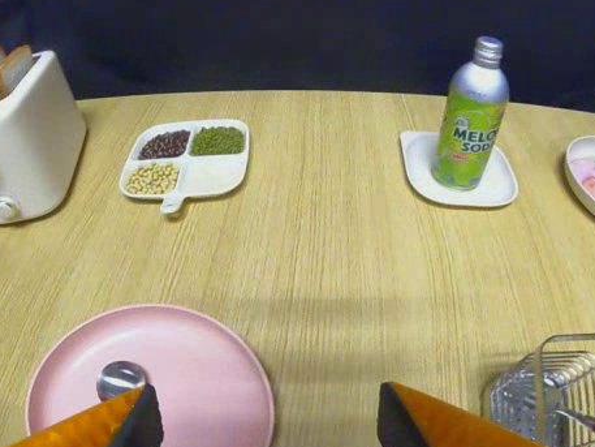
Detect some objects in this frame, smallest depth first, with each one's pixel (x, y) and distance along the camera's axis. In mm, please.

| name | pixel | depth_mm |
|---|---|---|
| green bottle | [477, 97] | 359 |
| white divided plate | [498, 187] | 450 |
| white divided plate | [208, 176] | 493 |

